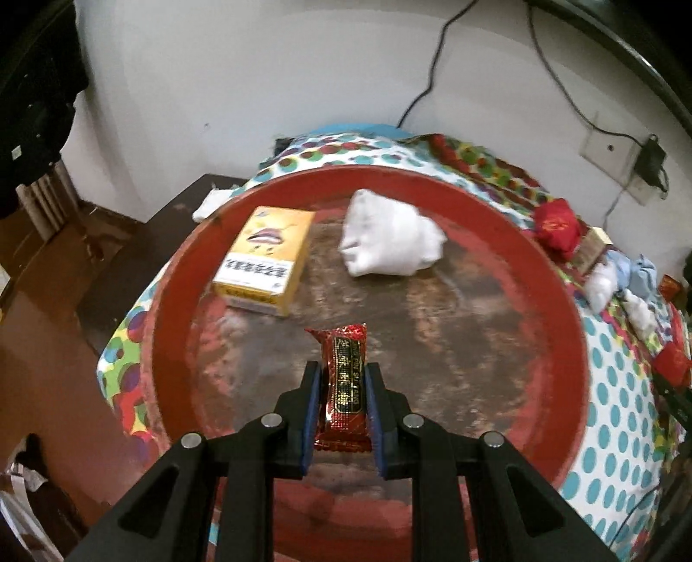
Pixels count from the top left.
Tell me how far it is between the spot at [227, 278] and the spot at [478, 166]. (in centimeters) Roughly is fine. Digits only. 39
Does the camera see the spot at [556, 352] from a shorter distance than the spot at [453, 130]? Yes
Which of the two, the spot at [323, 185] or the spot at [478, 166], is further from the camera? spot at [478, 166]
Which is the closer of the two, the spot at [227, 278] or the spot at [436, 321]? spot at [227, 278]
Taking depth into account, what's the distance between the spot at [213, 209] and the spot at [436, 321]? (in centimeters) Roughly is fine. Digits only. 47
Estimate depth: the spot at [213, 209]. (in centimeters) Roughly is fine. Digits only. 47
